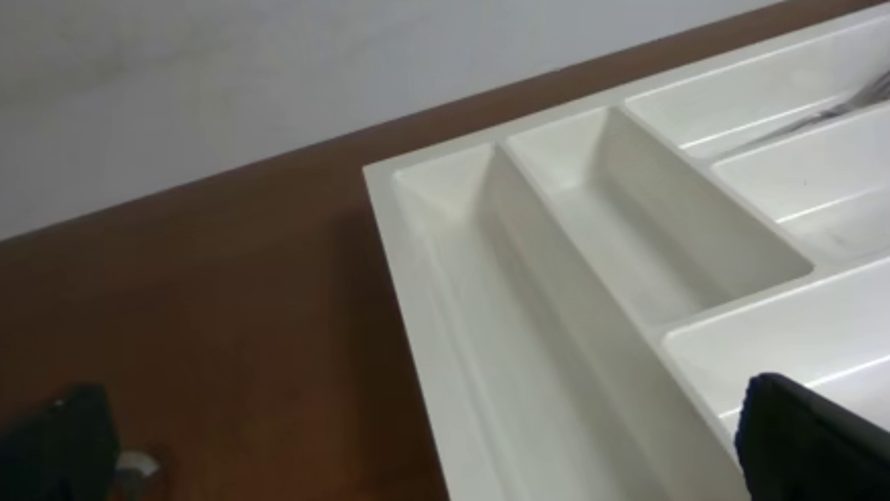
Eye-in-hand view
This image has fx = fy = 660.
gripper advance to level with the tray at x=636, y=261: 24.6 centimeters
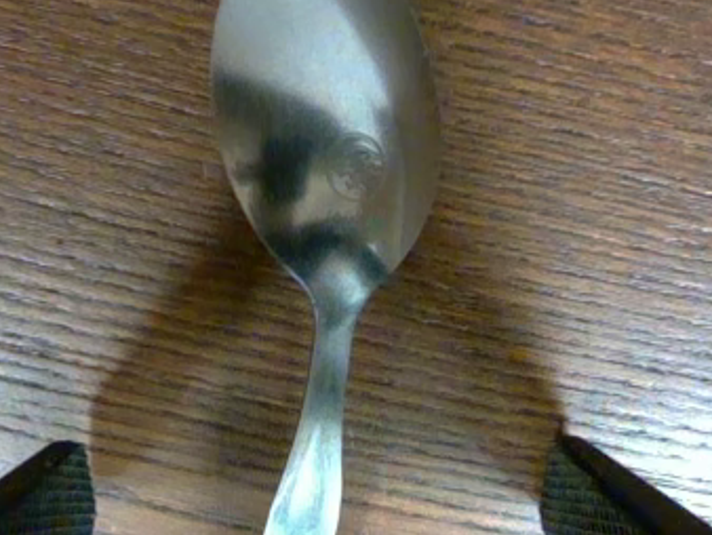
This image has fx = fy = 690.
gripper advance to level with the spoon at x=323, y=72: 0.9 centimeters
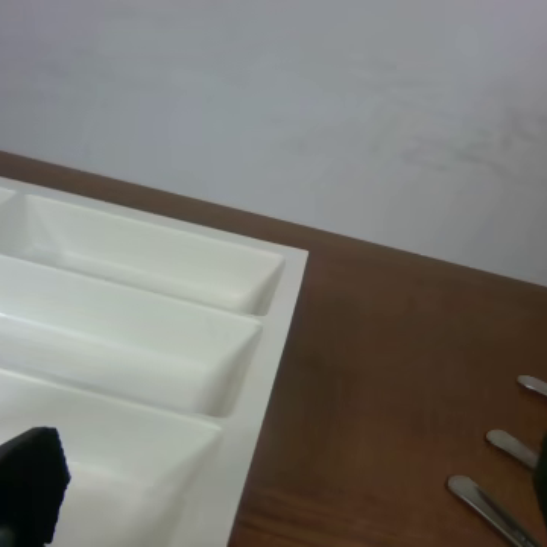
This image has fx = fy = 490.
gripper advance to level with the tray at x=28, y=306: 24.6 centimeters
